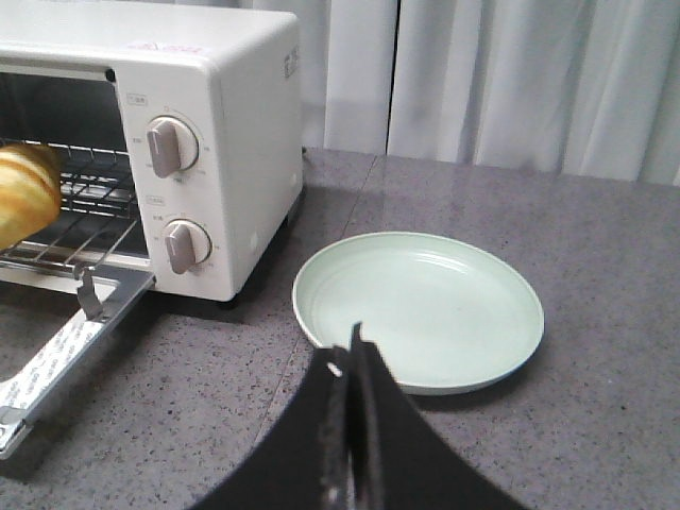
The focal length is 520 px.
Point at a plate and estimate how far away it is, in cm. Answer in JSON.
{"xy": [452, 318], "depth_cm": 42.8}
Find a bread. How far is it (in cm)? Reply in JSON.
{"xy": [29, 167], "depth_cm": 38.7}
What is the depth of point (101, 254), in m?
0.424
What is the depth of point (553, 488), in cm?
30.7
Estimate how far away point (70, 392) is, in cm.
35.6
